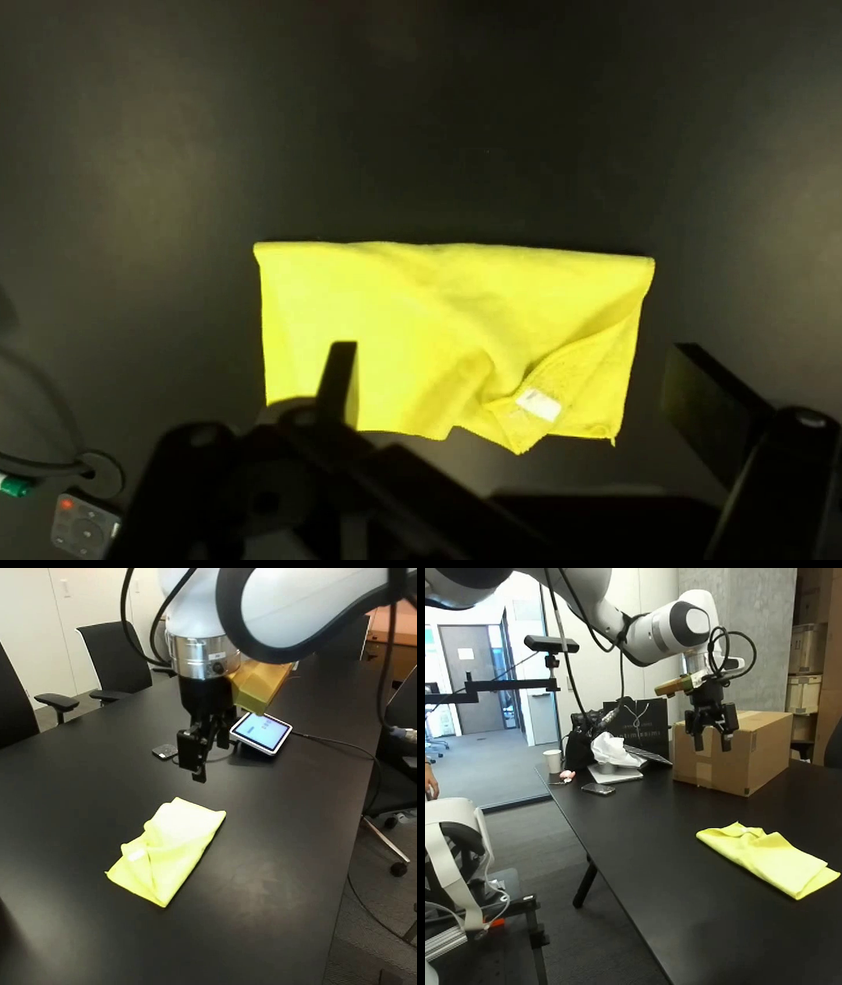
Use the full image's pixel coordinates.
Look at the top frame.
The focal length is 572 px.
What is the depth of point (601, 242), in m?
0.440
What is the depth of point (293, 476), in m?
0.112
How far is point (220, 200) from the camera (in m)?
0.488
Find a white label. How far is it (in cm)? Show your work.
Location: (540, 407)
Edge pixels: (520, 394), (559, 414)
Size in pixels = √((559 − 520)² + (414 − 394)²) = 44 px
True size ≈ 3.7 cm
Distance from the camera = focal length × true size / size in pixels = 572 × 3.7 / 44 = 48.1 cm
